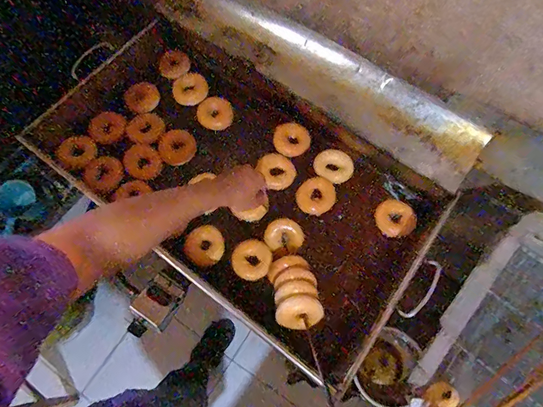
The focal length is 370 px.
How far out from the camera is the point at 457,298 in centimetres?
70.9

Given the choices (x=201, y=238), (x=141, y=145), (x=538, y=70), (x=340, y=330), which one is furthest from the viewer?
(x=141, y=145)

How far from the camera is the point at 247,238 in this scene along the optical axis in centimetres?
83.4

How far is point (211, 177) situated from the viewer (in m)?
0.92

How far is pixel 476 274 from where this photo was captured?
0.72 meters

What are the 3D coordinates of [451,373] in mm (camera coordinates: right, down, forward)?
(359, 339, 752)

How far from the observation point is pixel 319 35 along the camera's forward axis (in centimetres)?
81.7

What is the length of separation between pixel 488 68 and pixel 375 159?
282 millimetres

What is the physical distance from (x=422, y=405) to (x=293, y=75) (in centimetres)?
72.9

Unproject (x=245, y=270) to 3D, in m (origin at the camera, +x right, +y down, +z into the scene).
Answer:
(-0.057, 0.145, 0.805)

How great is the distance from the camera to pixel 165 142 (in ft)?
3.03

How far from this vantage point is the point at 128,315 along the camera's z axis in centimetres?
87.3

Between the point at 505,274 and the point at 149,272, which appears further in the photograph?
the point at 149,272

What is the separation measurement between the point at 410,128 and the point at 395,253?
278 millimetres

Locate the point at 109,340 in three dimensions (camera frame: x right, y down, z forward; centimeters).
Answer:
(-37.5, 31.7, 85.7)

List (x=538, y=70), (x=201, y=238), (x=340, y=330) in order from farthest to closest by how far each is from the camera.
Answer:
1. (x=201, y=238)
2. (x=340, y=330)
3. (x=538, y=70)

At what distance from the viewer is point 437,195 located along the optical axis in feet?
2.66

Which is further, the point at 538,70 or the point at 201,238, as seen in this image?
the point at 201,238

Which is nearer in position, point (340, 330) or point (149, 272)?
point (340, 330)

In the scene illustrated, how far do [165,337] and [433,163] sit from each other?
735mm

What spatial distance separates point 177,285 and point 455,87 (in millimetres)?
756

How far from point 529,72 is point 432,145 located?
0.22 meters

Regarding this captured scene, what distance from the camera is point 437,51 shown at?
2.279 ft
